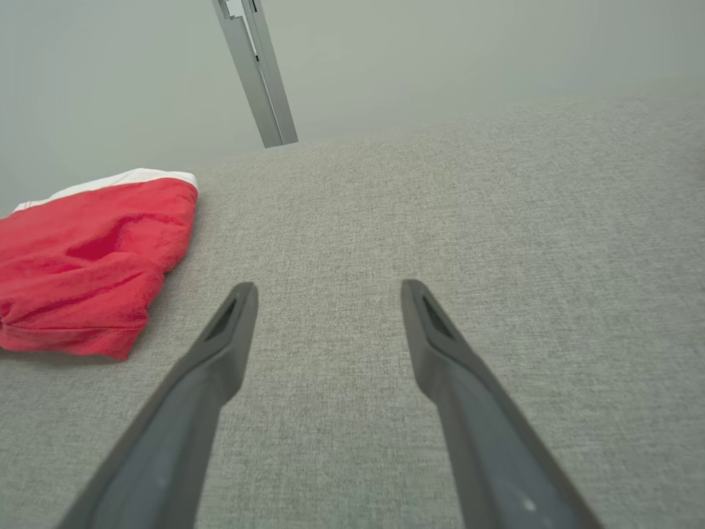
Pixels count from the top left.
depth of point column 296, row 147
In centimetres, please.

38.0 cm

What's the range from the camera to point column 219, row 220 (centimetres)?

27.9 cm

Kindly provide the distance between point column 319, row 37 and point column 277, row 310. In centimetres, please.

55.4 cm

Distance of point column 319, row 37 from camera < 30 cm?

No

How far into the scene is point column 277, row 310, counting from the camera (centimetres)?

19.9 cm

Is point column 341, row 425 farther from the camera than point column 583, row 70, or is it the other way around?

Point column 583, row 70

